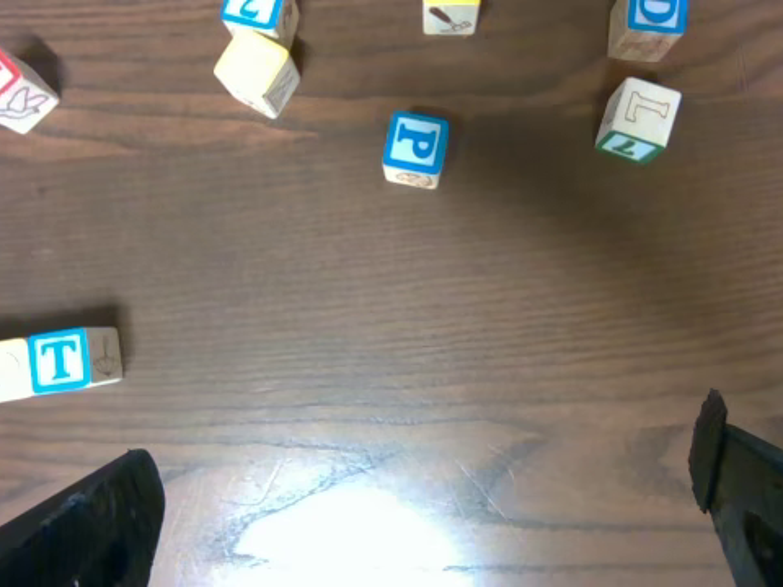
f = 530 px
Prompt: Suppose a coordinate system puts the blue-framed cube seen at (416, 137) at a higher x than the yellow cube seen at (256, 72). Toward which image side, right or left, does x increase?
Response: Right.

Prompt: Which side of centre would the yellow cube seen at (256, 72) appear on in a copy of this photo wrongly mirrored left-to-right once, left or right?
Response: Right.

